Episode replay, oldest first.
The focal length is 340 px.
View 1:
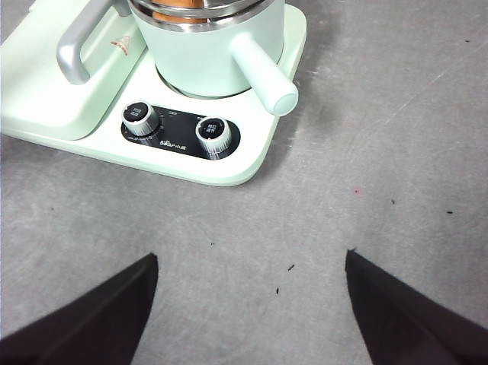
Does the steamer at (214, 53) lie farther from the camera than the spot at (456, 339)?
yes
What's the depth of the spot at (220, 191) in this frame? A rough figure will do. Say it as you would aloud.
three hundred eighty-four millimetres
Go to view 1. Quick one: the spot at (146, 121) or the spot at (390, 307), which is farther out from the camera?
the spot at (146, 121)
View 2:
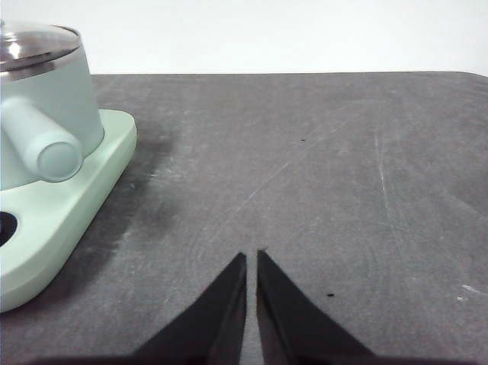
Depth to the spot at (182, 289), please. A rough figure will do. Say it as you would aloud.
two hundred fifty-four millimetres
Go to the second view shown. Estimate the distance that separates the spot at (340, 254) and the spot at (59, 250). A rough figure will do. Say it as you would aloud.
two hundred nine millimetres
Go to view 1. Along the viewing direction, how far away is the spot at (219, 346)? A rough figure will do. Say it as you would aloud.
three hundred eleven millimetres
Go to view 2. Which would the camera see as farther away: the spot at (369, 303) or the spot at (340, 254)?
the spot at (340, 254)
